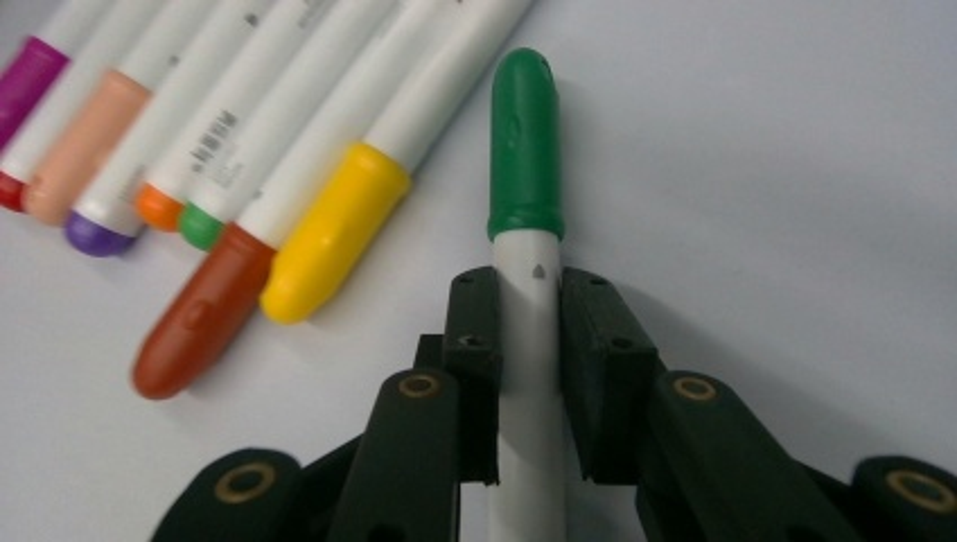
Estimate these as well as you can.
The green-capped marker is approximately 13 mm in width.
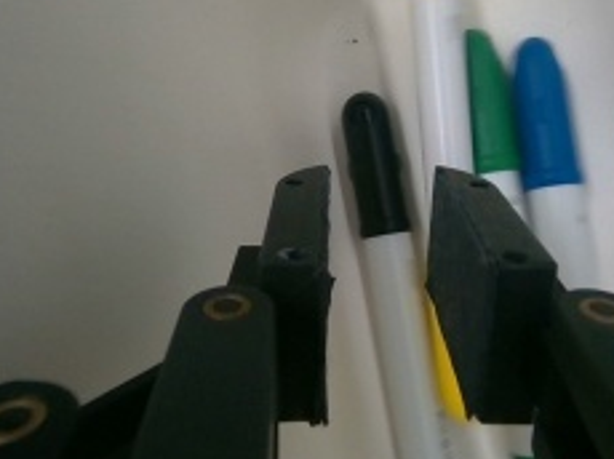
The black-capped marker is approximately 15 mm in width.
